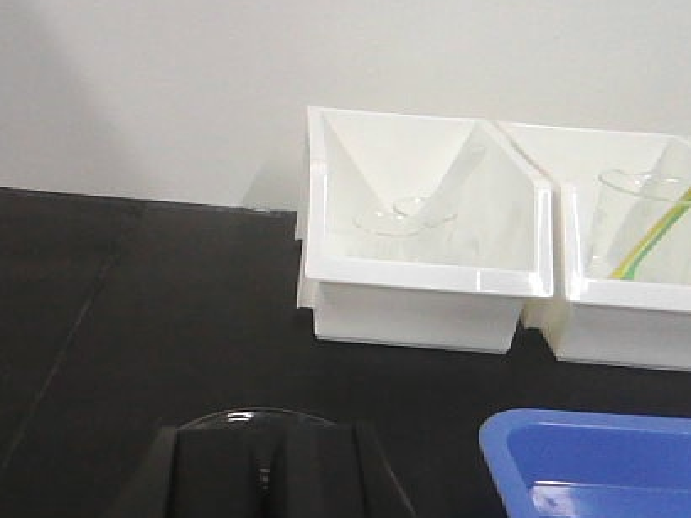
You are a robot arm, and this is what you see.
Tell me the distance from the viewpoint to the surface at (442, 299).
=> About 20.9 inches from the camera.
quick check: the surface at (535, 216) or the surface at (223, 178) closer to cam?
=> That's the surface at (535, 216).
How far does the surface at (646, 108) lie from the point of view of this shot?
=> Maybe 30.6 inches.
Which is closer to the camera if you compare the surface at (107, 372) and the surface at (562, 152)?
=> The surface at (107, 372) is nearer.
